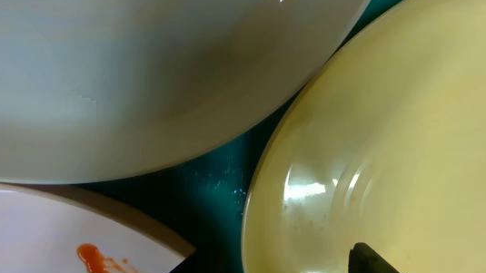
If only the left half of the picture were kept, would the part of the yellow-green plate at [417, 165] be cropped out? Yes.
As a diptych made by cutting this image in two, which panel shows the part of the round white plate at [47, 223], right or left? Left.
